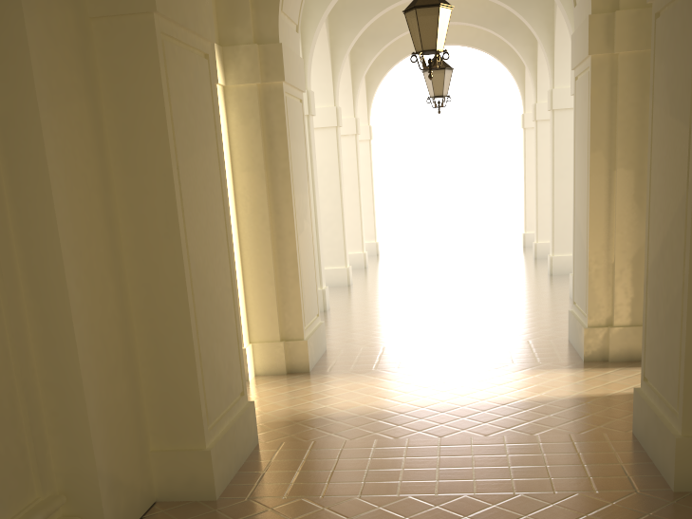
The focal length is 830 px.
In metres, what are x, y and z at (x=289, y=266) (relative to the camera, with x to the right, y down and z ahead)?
(-0.71, 0.09, 10.79)

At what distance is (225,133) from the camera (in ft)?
34.4

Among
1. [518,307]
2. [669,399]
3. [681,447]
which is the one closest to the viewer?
[681,447]

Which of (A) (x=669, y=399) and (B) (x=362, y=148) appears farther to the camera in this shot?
(B) (x=362, y=148)

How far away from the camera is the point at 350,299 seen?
17527 mm

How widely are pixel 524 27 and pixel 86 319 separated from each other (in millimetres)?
19173

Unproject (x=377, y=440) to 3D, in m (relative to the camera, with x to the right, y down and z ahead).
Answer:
(0.30, 1.69, 7.68)

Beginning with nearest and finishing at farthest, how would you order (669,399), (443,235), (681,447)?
(681,447) → (669,399) → (443,235)

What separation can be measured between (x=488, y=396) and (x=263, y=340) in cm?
322

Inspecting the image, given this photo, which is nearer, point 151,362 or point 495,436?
point 151,362

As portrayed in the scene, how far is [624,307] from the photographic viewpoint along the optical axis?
402 inches

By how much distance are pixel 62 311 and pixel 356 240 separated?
60.3 feet

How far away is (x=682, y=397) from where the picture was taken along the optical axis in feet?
19.4

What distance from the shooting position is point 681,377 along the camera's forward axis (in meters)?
5.98

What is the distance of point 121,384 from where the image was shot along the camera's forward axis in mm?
6024

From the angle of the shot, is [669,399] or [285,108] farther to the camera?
[285,108]

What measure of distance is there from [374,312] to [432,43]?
750 cm

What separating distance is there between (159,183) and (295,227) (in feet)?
15.1

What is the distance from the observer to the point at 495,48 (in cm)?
2647

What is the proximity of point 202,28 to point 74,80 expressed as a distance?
64.9 inches

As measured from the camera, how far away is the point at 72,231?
5.53m

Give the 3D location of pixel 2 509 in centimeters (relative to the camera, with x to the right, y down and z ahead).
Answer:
(-210, 150, 490)

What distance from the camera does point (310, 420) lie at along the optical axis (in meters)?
8.52
